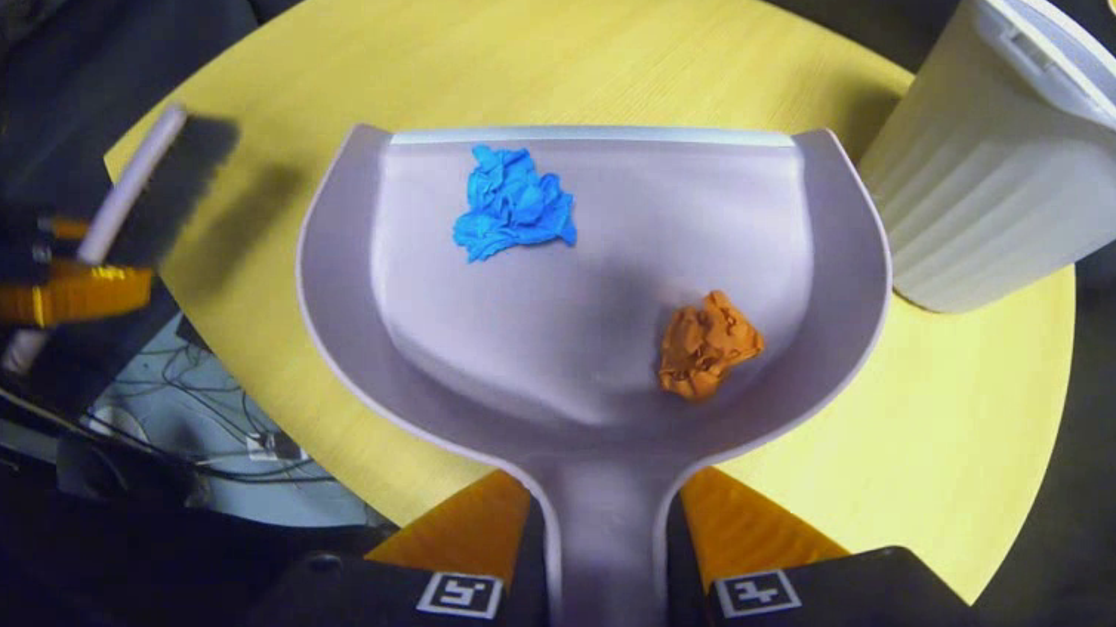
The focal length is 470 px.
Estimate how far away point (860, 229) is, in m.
0.154
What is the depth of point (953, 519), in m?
0.187
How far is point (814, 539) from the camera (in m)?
0.078
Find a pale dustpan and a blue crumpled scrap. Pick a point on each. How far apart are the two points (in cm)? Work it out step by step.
Pale dustpan: pixel (601, 300), depth ≈ 17.5 cm
Blue crumpled scrap: pixel (512, 204), depth ≈ 18.5 cm
Offset in the image plane ≈ 5.5 cm
Depth offset = 18.5 - 17.5 = 1.0 cm
Total distance = √(offset in the image plane² + depth offset²) = √(5.5² + 1.0²) = 5.6 cm
